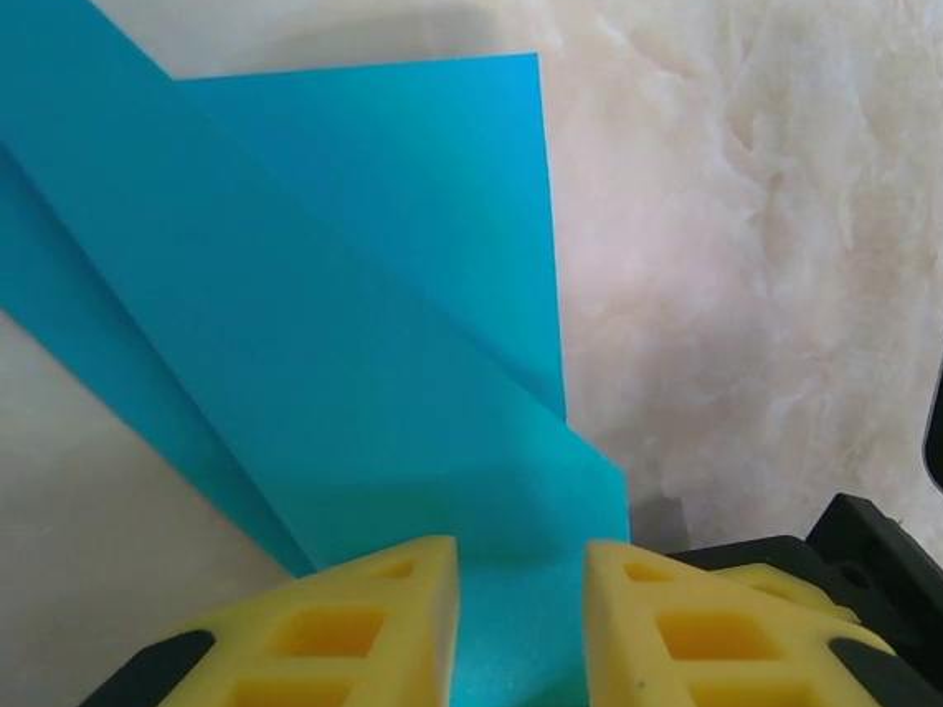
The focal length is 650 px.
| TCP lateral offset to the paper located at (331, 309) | 2.4 cm to the left |
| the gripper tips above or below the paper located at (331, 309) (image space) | below |
